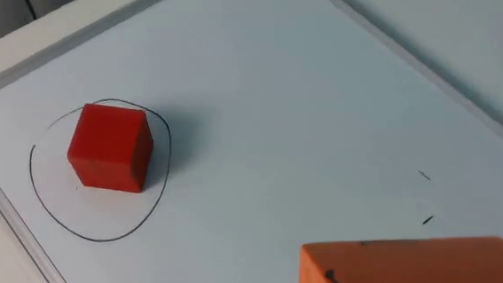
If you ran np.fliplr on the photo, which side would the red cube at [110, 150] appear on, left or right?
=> right
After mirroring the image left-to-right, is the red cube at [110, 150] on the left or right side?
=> right
